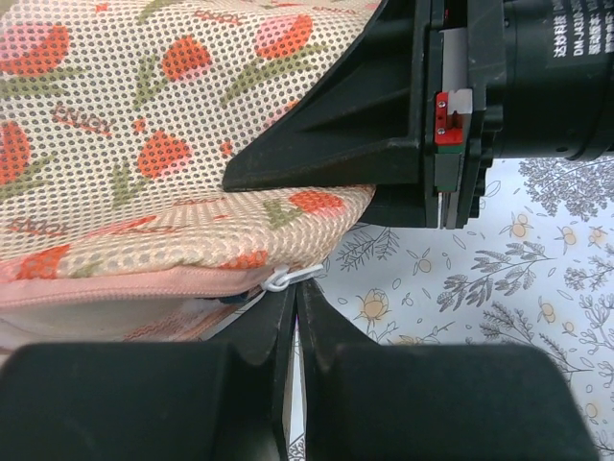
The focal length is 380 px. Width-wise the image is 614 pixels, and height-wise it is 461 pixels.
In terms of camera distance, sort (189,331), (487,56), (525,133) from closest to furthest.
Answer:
(487,56) → (525,133) → (189,331)

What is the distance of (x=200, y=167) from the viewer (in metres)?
0.158

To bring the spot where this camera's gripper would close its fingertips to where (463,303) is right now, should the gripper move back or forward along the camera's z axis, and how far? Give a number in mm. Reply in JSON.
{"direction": "forward", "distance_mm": 103}

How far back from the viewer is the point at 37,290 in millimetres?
107

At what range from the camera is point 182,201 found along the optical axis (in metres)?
0.149

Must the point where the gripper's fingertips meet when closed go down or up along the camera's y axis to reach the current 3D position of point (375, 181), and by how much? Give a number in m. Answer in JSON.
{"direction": "up", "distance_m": 0.037}

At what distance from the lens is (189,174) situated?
15.5 cm

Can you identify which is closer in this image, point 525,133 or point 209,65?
point 525,133

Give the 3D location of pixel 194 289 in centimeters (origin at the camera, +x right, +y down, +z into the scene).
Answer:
(-3.1, 1.6, 11.1)

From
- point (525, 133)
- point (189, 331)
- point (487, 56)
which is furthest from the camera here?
point (189, 331)

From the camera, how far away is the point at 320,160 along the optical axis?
133 millimetres

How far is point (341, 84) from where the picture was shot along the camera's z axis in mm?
152

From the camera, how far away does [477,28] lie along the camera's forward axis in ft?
0.384

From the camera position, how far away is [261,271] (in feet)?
0.394

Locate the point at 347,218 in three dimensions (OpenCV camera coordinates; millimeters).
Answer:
(18, -6, 138)

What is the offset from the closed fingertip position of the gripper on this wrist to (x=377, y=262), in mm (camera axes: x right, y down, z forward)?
(52, 1, 97)

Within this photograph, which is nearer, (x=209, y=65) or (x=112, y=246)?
(x=112, y=246)

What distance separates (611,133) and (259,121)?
12.7 cm

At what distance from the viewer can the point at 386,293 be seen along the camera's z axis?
0.792ft

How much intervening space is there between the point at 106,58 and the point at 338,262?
0.534 ft

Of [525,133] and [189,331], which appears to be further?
[189,331]

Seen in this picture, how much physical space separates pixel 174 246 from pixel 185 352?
3.26 inches

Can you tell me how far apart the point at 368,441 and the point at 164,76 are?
160mm

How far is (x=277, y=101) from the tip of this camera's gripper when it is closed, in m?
0.074

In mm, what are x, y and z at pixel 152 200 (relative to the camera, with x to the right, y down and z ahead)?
(-58, -13, 148)

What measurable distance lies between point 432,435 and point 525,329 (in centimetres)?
27.5

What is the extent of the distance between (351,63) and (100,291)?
0.404ft
